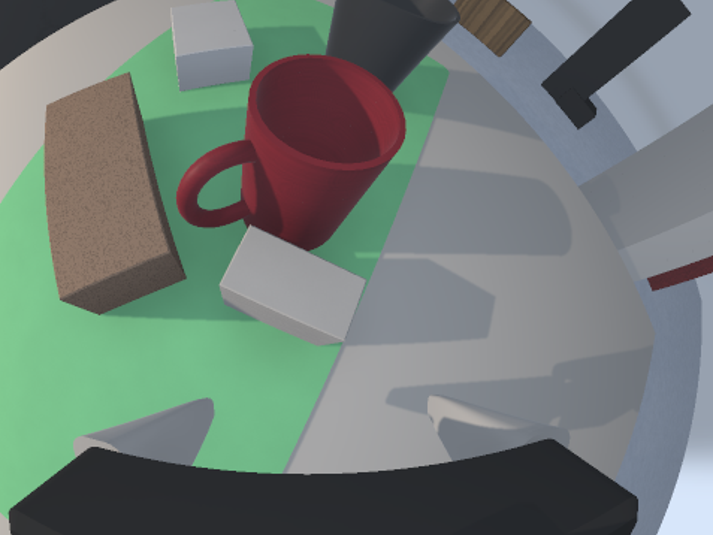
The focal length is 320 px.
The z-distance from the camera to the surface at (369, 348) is 202 millimeters.
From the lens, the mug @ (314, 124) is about 176 millimeters away.
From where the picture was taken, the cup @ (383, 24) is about 166 millimeters away.
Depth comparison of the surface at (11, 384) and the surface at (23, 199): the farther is the surface at (23, 199).
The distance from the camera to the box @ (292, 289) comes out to 139 millimeters.
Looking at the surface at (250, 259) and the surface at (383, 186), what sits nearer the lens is the surface at (250, 259).
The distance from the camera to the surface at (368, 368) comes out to 198 millimeters.
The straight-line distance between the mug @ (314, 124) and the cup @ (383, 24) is 85 millimeters.
